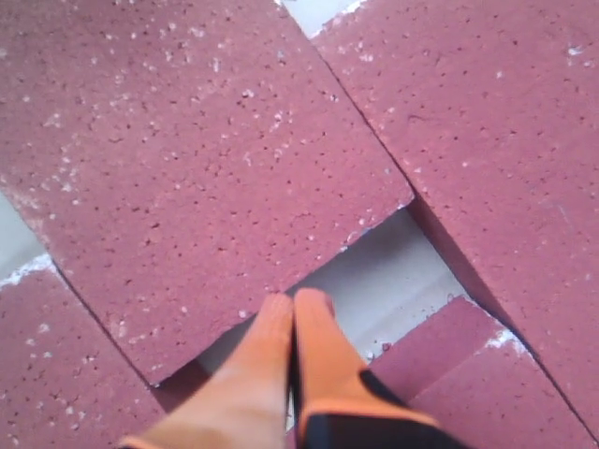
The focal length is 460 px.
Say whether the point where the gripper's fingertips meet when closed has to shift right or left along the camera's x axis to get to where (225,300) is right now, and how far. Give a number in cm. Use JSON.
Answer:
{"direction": "left", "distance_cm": 2.6}

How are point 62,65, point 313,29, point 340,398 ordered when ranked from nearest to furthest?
point 340,398 < point 62,65 < point 313,29

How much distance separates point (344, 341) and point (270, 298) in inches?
0.98

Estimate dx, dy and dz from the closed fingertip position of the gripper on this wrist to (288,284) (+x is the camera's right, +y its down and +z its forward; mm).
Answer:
(-3, -3, 46)

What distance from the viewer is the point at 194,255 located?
0.542ft

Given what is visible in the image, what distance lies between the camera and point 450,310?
0.211m

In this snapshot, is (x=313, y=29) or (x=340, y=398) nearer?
(x=340, y=398)

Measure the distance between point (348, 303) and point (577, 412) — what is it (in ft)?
0.318

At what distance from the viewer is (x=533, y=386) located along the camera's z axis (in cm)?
16.9

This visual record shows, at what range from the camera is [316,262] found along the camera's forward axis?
0.542 feet

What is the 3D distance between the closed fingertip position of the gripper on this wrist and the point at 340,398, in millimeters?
49

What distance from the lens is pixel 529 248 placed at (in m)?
0.167

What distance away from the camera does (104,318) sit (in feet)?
0.547

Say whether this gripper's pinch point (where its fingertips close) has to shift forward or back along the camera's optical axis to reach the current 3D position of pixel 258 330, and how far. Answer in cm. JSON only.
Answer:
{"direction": "back", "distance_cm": 2.7}

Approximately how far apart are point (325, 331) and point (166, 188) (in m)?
0.093

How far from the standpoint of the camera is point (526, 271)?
0.167 m

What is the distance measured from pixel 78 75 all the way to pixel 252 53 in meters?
0.061

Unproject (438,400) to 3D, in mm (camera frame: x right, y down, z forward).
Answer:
(51, 72, 170)

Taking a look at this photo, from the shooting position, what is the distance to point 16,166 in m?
0.164

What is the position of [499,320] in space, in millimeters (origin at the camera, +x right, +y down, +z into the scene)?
(79, 46, 184)

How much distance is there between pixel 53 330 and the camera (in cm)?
16.7

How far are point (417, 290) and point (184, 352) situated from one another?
0.111 meters

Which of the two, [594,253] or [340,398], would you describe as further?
[594,253]

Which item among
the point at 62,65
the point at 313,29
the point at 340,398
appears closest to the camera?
the point at 340,398

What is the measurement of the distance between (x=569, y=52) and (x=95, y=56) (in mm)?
165

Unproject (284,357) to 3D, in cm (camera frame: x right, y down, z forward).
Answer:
(-0.3, 2.8, 8.5)

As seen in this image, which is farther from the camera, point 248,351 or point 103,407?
point 103,407
